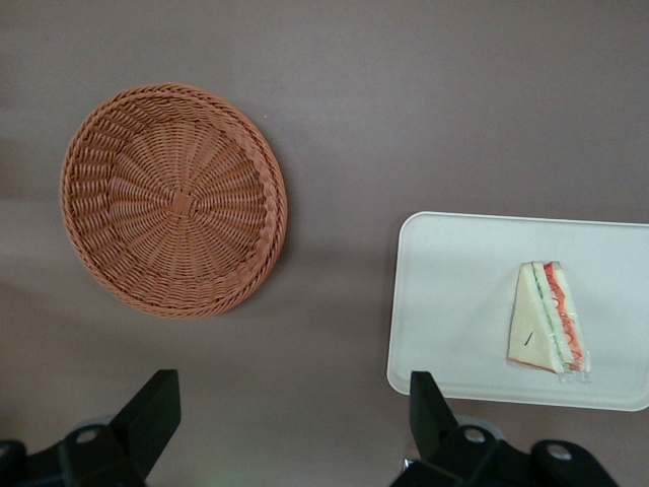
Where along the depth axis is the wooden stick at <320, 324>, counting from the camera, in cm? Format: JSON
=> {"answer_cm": null}
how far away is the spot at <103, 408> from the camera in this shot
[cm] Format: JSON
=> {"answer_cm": 61.8}
